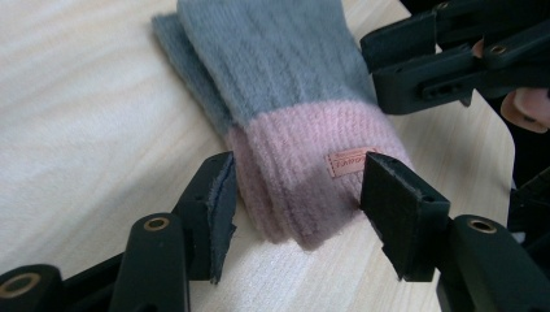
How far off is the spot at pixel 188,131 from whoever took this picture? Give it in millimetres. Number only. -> 127
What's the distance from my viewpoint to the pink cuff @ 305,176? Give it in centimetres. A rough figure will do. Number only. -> 11
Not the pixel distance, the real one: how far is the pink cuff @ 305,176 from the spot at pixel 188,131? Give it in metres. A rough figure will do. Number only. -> 0.06
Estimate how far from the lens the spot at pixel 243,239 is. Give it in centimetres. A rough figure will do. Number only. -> 12
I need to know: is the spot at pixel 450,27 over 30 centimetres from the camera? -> No.
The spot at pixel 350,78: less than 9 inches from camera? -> Yes.
